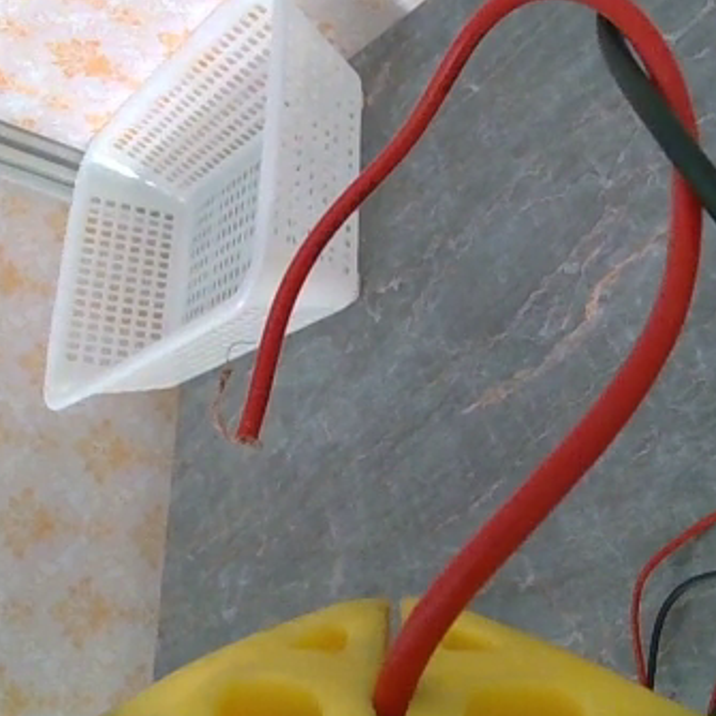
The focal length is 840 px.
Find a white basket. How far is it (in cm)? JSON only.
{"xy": [219, 163], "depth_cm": 76.8}
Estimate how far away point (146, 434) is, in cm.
80.5
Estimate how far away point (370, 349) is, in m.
0.556
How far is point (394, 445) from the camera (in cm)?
51.6
